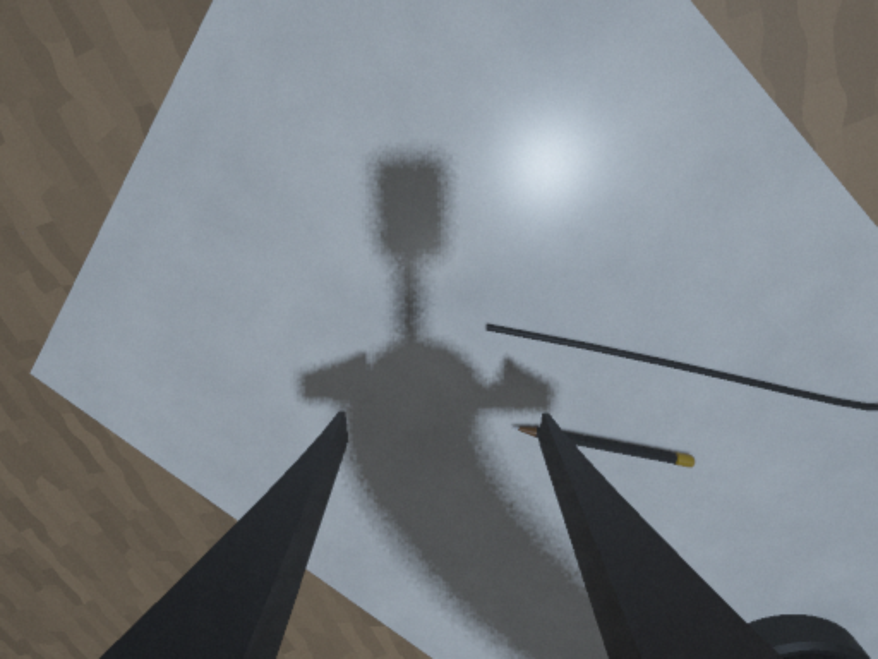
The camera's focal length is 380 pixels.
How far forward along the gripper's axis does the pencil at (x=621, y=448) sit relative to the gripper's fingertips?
5.3 cm.

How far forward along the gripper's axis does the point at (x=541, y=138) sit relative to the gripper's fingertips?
7.7 cm.

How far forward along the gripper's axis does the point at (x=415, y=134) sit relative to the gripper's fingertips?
8.3 cm.

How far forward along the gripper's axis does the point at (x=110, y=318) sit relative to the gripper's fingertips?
9.6 cm.

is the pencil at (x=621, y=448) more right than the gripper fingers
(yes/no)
Yes.

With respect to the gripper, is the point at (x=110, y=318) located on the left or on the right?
Left.

